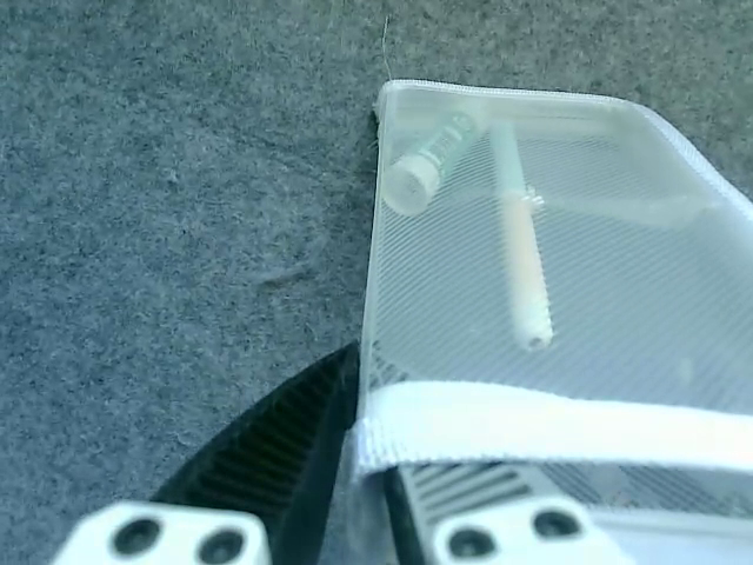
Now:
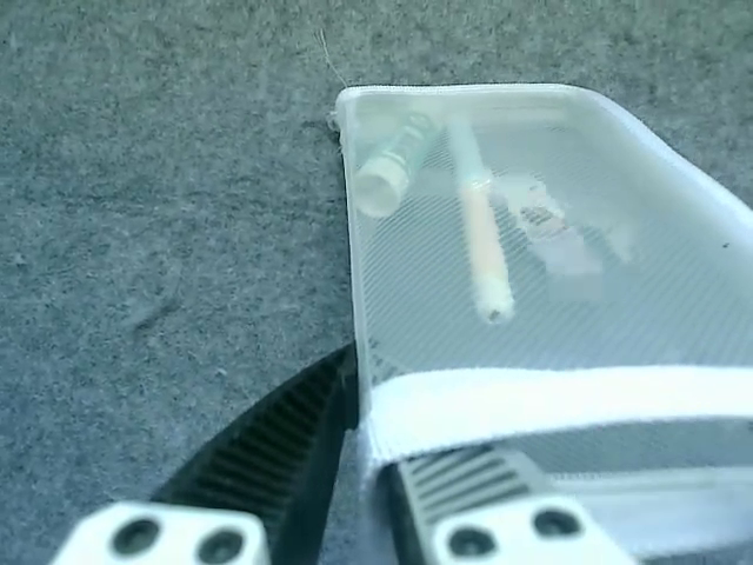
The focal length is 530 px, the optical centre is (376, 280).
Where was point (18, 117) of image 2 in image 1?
[218, 35]
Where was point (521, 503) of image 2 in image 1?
on the gripper
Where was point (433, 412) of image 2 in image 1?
moved
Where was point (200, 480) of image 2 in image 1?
on the gripper
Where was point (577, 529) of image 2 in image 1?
on the gripper
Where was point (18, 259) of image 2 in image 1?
[170, 175]
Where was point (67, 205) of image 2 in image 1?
[238, 140]
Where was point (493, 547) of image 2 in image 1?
on the gripper
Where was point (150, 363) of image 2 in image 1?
[265, 322]
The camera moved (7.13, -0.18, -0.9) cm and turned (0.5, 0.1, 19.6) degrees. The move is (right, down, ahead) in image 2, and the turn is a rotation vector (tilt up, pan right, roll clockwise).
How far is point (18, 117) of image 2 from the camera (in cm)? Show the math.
In image 1: (218, 35)
Lens distortion: small
Without the rotation = (218, 35) rotated by (-0.5, -0.1, -19.6) degrees = (145, 107)
Shift in x = 145 - 18 = 127 px
Pixels from centre = 145 - 376 = -231 px
Depth = (focal length * move right - pixels from centre * move ahead) / shift = (530 * 7.13 - (-231) * (-0.9)) / 127 = (3778.9 - 207.9) / 127 = 3571 / 127 = 28.1 cm
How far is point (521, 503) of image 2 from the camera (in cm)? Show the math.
In image 1: it moves with the camera, so can't triangulate
Depth ≈ 7.9 cm
